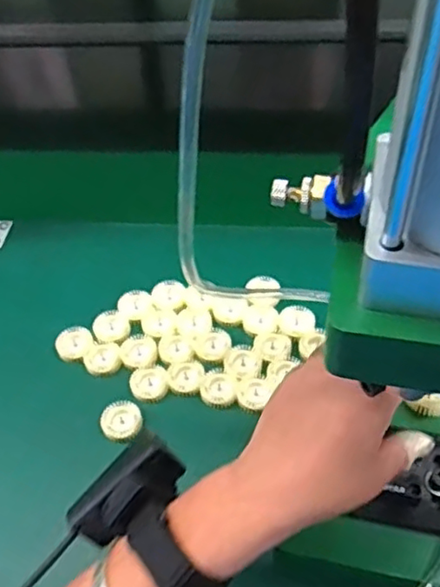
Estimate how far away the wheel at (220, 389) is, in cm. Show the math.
Endpoints: (199, 389), (236, 389)
Physical span ≈ 3.0 cm
Span in pixels = 236 - 199 = 37 px
Focal length ≈ 630 px
Depth = focal length * physical span / span in pixels = 630 * 3.0 / 37 = 51.1 cm
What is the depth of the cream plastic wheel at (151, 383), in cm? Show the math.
Endpoints: (128, 383), (168, 383)
Physical span ≈ 3.3 cm
Span in pixels = 168 - 128 = 40 px
Depth = focal length * physical span / span in pixels = 630 * 3.3 / 40 = 52.0 cm
